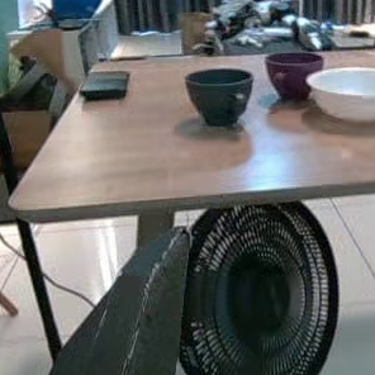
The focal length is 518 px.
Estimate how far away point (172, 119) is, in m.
0.788
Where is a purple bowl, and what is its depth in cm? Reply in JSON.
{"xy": [294, 74], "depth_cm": 82.0}
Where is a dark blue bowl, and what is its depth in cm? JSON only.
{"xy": [219, 96], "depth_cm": 69.4}
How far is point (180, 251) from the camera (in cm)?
10.9
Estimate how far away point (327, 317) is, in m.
0.867
